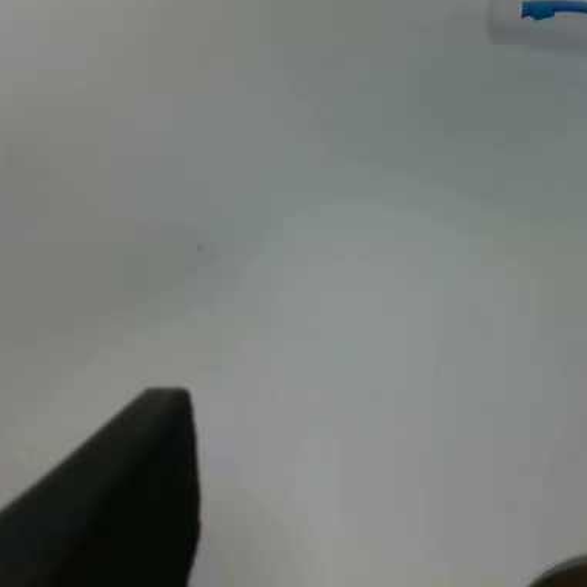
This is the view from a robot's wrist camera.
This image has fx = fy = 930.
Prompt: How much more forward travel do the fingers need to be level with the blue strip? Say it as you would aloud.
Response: four hundred thirty-two millimetres

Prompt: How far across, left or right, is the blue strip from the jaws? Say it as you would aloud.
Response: right by seventy millimetres

